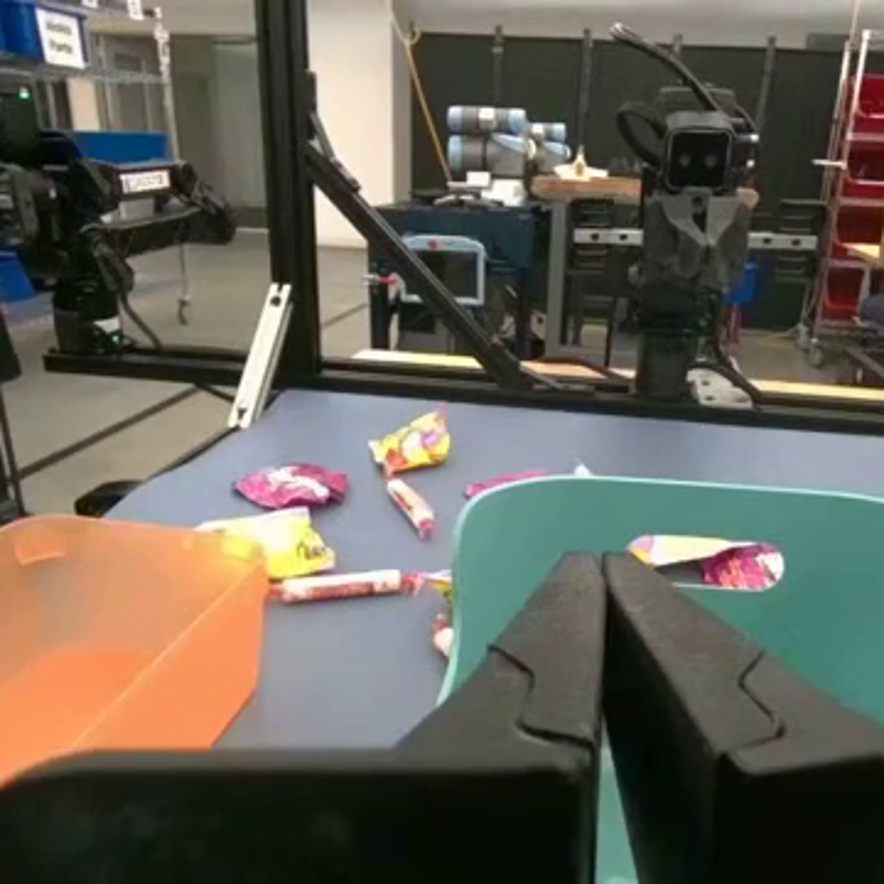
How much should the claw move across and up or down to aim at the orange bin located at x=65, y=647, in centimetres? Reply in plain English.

Translate 23.6 centimetres to the left and 16.8 centimetres down.

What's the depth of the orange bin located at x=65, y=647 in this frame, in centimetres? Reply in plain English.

It's 37.8 centimetres away.

